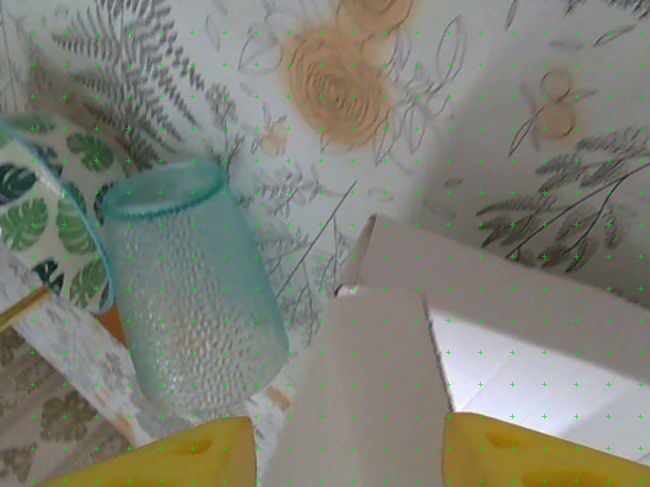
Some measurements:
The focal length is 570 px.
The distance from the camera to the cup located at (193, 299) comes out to 9.6 inches.
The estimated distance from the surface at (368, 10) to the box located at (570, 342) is 4.5 inches.
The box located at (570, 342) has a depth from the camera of 5.8 inches.
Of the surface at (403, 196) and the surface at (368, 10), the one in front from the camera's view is the surface at (368, 10).
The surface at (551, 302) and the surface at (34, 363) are 30.8 inches apart.
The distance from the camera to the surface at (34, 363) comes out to 30.5 inches.
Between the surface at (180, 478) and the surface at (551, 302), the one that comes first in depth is the surface at (180, 478).
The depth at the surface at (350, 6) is 7.0 inches.
